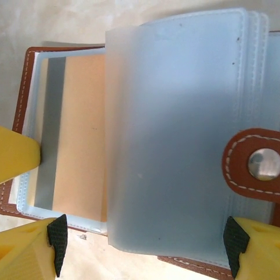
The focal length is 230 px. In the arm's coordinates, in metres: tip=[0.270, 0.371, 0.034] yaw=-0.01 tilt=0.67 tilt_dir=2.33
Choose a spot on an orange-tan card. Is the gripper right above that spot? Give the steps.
Orange-tan card: at (79, 134)
Spot straight below the gripper: (151, 224)
Gap right in the picture ~ -0.043 m
Gap up in the picture ~ 0.041 m
Picture right, in the arm's axes = (cos(yaw), sin(yaw)) = (cos(-0.01), sin(-0.01)) = (1.000, -0.010)
Picture up, in the arm's axes = (-sin(yaw), cos(yaw)) = (0.010, 1.000)
Move = gap right * picture right + gap up * picture up = -0.043 * (1.000, -0.010) + 0.041 * (0.010, 1.000) = (-0.043, 0.041) m
New position = tip + move = (0.270, 0.371) + (-0.043, 0.041) = (0.227, 0.412) m
Length of the move = sqrt((-0.043)**2 + 0.041**2) = 0.059 m
Lined up (within 0.02 m)? 0.059 >= 0.02, so no
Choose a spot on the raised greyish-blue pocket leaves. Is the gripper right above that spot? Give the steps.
Raised greyish-blue pocket leaves: at (173, 128)
Spot straight below the gripper: (151, 224)
Gap right in the picture ~ 0.011 m
Gap up in the picture ~ 0.041 m
Picture right, in the arm's axes = (cos(yaw), sin(yaw)) = (cos(-0.01), sin(-0.01)) = (1.000, -0.010)
Picture up, in the arm's axes = (-sin(yaw), cos(yaw)) = (0.010, 1.000)
Move = gap right * picture right + gap up * picture up = 0.011 * (1.000, -0.010) + 0.041 * (0.010, 1.000) = (0.011, 0.041) m
New position = tip + move = (0.270, 0.371) + (0.011, 0.041) = (0.281, 0.412) m
Length of the move = sqrt(0.011**2 + 0.041**2) = 0.042 m
Lined up (within 0.02 m)? 0.042 >= 0.02, so no
